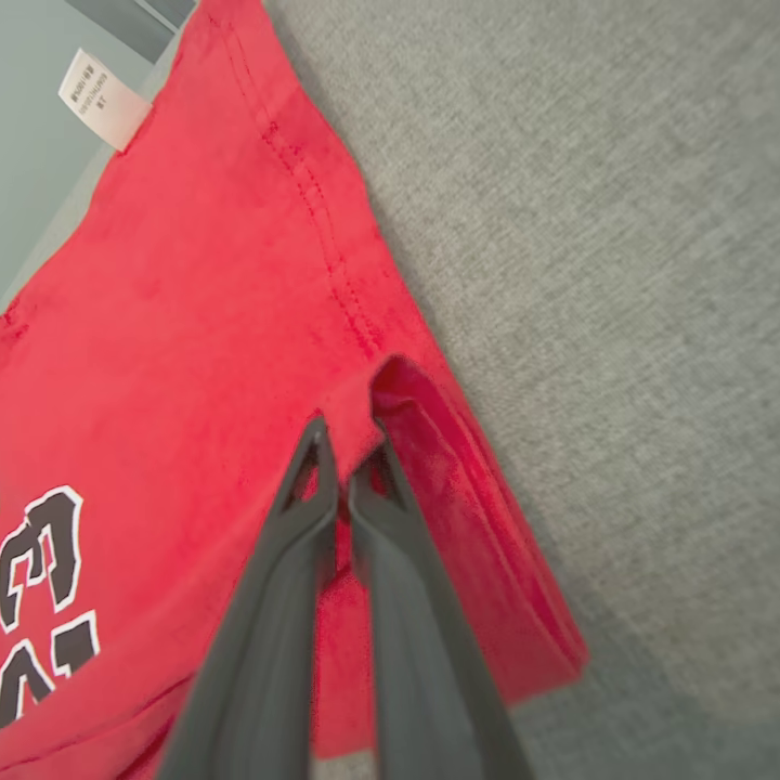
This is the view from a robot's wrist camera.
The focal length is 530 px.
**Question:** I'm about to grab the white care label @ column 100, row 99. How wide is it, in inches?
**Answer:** 0.9 inches, roughly.

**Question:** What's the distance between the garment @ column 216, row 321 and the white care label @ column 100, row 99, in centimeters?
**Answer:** Looks like 12.2 centimeters.

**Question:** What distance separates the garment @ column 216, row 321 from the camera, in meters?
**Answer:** It's 0.160 meters away.

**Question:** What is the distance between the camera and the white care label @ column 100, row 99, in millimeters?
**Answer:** Roughly 211 millimeters.

